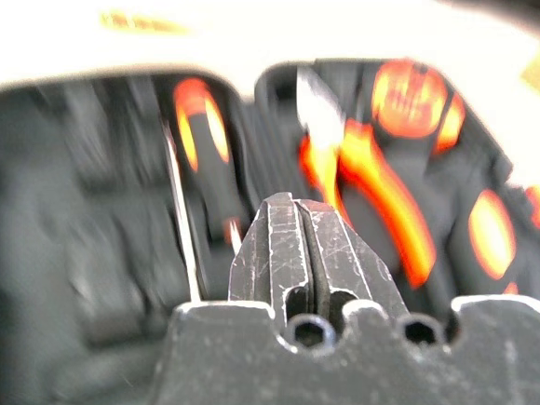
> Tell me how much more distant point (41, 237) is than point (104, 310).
26 mm
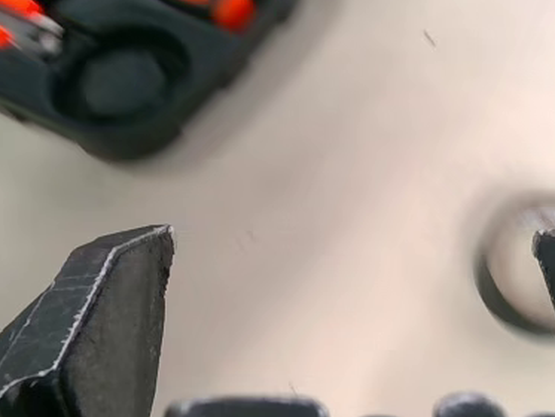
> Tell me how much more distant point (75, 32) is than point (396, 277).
48 mm
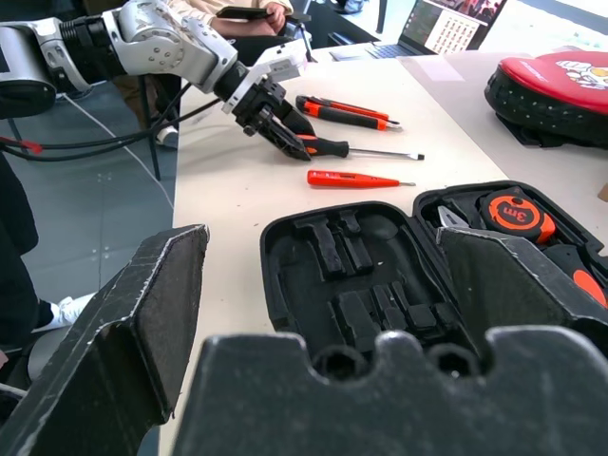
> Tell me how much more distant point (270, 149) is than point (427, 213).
109 mm
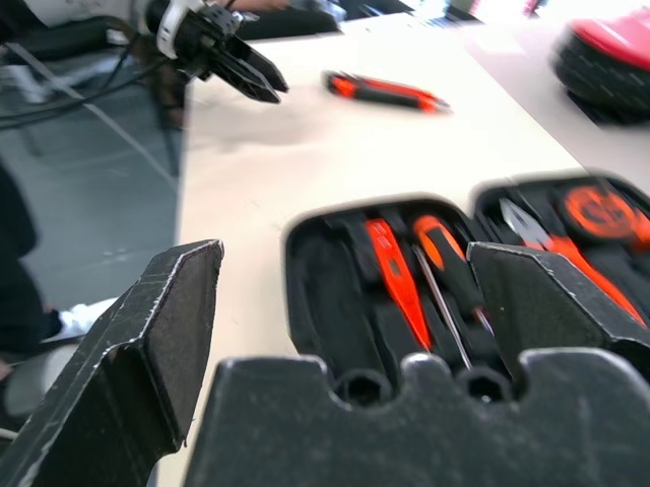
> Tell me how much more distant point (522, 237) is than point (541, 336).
222 mm
